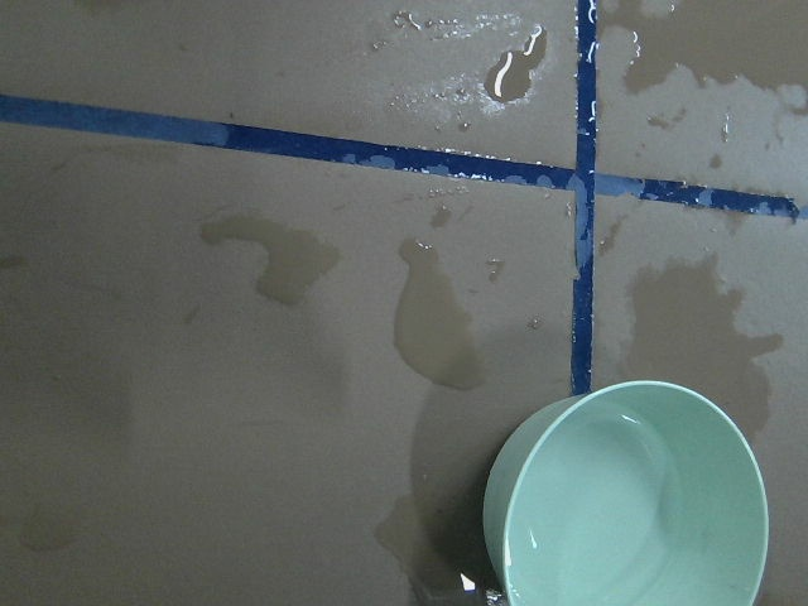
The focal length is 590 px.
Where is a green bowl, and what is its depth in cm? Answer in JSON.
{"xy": [626, 498], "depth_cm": 26.5}
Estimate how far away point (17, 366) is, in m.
0.21
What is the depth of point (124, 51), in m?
0.22
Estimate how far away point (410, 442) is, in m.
0.24
